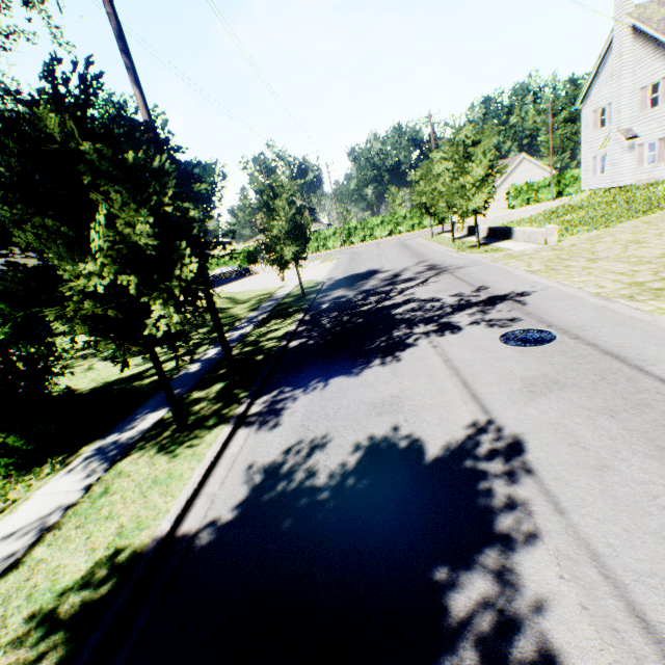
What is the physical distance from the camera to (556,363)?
6309 mm

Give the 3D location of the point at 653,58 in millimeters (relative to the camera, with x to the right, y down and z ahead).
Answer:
(20712, -17691, 21484)

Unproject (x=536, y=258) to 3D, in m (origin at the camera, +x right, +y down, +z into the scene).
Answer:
(9.10, -3.31, 14.81)

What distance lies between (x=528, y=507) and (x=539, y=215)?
31749 mm

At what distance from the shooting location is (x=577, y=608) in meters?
2.71

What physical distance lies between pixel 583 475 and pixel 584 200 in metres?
34.0

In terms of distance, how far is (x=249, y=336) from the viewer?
508 inches

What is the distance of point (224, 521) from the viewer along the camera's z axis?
4445mm

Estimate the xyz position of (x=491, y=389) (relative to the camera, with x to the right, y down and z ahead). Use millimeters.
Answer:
(2861, 1016, 5965)

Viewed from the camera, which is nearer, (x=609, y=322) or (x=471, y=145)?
(x=609, y=322)

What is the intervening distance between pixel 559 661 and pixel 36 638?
480 cm

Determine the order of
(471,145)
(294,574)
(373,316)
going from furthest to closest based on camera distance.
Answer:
1. (471,145)
2. (373,316)
3. (294,574)

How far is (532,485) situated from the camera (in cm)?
389

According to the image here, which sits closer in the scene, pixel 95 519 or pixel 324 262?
pixel 95 519

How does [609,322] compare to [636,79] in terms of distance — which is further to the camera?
[636,79]

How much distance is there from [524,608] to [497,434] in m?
2.34

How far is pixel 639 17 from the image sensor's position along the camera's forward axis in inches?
851

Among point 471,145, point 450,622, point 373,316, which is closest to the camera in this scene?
point 450,622

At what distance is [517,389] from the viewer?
5.79m

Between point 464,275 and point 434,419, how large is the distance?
36.2 ft

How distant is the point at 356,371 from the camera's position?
7945 mm

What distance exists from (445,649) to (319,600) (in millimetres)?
1174

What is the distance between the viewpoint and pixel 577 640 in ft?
8.29
